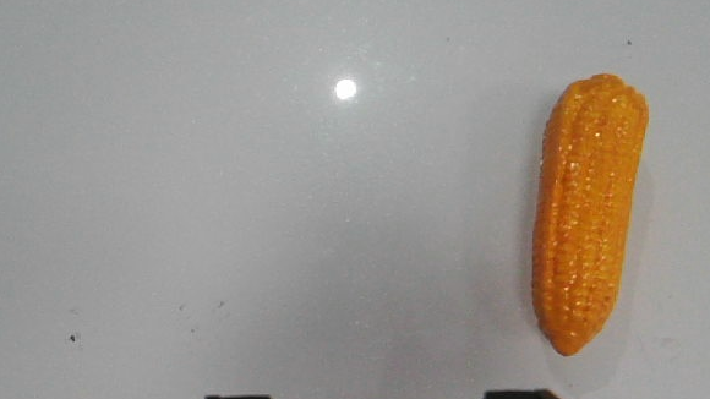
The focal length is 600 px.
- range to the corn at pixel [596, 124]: 28.0 centimetres
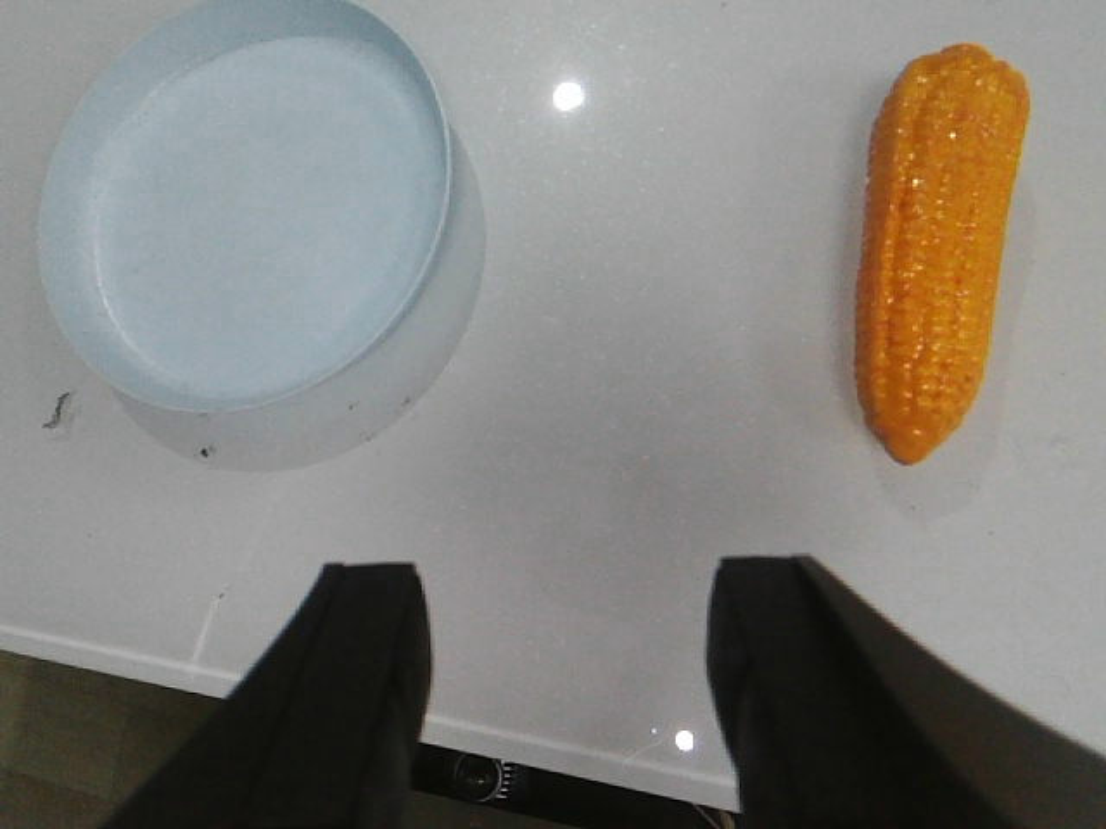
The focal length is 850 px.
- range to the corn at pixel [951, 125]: 26.7 centimetres
